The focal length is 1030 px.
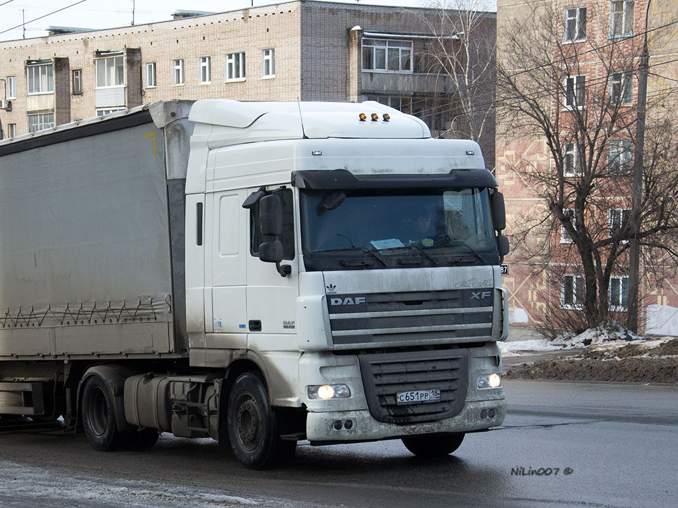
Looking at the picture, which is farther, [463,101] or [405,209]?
[463,101]

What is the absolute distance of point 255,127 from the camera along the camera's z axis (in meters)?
9.62

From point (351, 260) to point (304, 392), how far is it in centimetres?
117

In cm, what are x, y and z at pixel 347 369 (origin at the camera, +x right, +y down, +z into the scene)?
(7, 97, 869)

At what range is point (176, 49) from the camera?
5557 cm

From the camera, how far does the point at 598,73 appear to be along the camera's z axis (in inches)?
1083

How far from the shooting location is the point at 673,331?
117 feet

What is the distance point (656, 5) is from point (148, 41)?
103 ft

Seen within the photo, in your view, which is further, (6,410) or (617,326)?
(617,326)

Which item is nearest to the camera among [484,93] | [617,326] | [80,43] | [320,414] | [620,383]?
[320,414]

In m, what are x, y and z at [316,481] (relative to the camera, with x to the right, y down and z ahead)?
(-0.19, 1.93, 8.72)

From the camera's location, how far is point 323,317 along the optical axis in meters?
8.57

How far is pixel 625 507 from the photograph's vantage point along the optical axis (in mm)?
7199

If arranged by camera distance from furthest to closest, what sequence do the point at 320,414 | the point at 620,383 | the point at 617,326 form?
the point at 617,326 > the point at 620,383 > the point at 320,414

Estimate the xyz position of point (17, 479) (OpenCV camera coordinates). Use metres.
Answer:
(-2.89, 2.03, 9.28)

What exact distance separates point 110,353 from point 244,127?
3.08 meters

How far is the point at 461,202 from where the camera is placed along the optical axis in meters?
9.25

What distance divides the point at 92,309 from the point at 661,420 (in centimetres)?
674

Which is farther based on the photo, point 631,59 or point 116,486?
point 631,59

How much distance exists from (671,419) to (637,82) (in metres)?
17.3

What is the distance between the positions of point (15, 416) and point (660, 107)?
1911 cm

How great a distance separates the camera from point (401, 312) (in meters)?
8.83

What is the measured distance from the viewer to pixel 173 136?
10141mm
